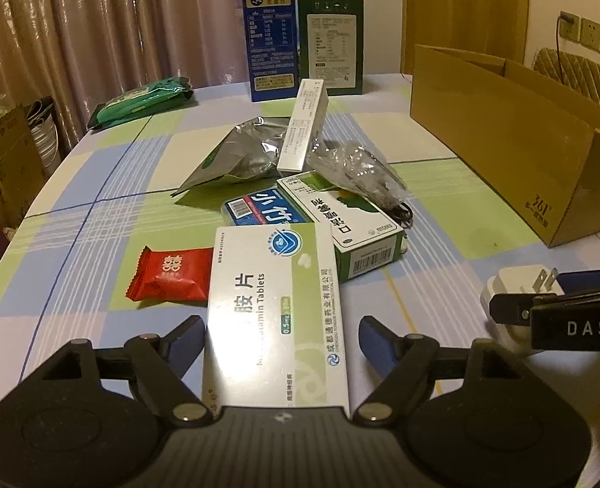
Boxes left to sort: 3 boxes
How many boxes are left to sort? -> 3 boxes
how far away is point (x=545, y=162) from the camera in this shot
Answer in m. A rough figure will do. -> 0.23
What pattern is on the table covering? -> Multicoloured checks
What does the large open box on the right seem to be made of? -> Cardboard
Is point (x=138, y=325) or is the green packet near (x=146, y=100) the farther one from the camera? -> green packet near (x=146, y=100)
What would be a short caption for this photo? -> Gripper facing a medicine box on a table
